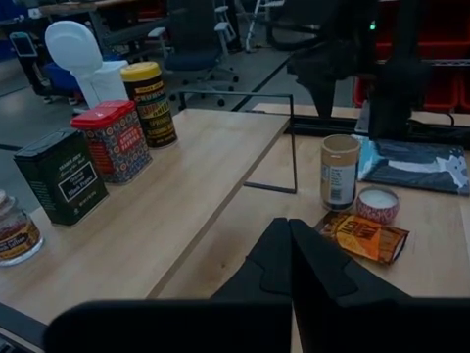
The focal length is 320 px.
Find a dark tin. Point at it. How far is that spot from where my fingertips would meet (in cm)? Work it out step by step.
Where the fingertips would meet: pixel (291, 235), depth ≈ 11.0 cm
Dark tin: pixel (62, 176), depth ≈ 29.6 cm
Forward = object depth - fingertip depth = 29.6 - 11.0 = 18.6 cm
Right of the fingertips ≈ -19.8 cm
Down from the fingertips ≈ -2.2 cm
Distance = √(forward² + right² + down²) = √(18.6² + (-19.8)² + (-2.2)²) = 27.3 cm
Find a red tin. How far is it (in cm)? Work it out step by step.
Position in the image: (114, 140)
Edges: (98, 104), (135, 176)
Apparent size = √((135 - 98)² + (176 - 104)²) = 81 px
Physical size ≈ 9.0 cm
Depth = focal length × physical size / apparent size = 320 × 9.0 / 81 = 35.6 cm
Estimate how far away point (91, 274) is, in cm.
26.3
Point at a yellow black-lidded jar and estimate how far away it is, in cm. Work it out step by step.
Position in the image: (150, 103)
Edges: (137, 63), (165, 145)
Apparent size = √((165 - 137)² + (145 - 63)²) = 87 px
Physical size ≈ 10.9 cm
Depth = focal length × physical size / apparent size = 320 × 10.9 / 87 = 40.1 cm
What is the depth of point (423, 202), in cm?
51.3
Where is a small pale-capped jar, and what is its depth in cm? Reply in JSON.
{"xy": [2, 227], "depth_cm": 26.4}
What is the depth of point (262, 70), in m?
3.894
